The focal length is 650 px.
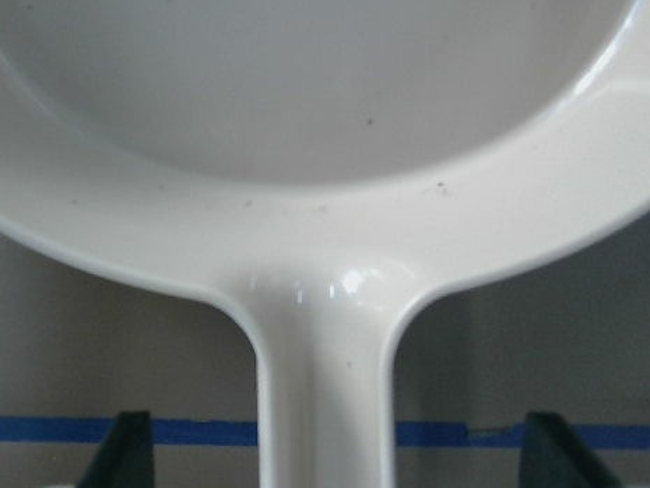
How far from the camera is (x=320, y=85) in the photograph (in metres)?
0.189

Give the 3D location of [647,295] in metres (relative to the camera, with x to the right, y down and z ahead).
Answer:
(0.103, 0.017, 0.212)

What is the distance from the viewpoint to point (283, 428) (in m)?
0.147

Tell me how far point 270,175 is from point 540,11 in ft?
0.296

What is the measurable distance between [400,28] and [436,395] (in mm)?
114

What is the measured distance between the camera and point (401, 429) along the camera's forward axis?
0.701 ft

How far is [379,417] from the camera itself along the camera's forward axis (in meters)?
0.152

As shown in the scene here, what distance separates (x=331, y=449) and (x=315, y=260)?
48mm

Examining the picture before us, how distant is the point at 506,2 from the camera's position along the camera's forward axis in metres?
0.191

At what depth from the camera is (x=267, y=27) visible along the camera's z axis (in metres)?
0.185

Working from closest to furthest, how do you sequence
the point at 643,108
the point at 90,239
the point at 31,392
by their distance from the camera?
the point at 90,239 → the point at 643,108 → the point at 31,392

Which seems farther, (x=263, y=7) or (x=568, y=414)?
(x=568, y=414)

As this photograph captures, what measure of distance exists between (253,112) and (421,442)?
0.120 meters

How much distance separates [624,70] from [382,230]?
82 millimetres

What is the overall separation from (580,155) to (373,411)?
0.300 ft

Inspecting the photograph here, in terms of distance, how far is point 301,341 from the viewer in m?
0.157

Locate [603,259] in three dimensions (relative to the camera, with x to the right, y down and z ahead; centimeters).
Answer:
(8.7, 0.5, 20.9)

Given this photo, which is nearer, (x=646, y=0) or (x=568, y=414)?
(x=646, y=0)

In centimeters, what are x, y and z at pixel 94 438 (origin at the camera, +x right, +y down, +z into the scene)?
(-7.5, 6.3, 20.4)

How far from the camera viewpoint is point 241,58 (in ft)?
0.610

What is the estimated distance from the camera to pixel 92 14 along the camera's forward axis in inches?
7.10

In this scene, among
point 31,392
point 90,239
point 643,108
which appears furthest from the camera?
point 31,392

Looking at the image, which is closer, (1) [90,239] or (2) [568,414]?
(1) [90,239]
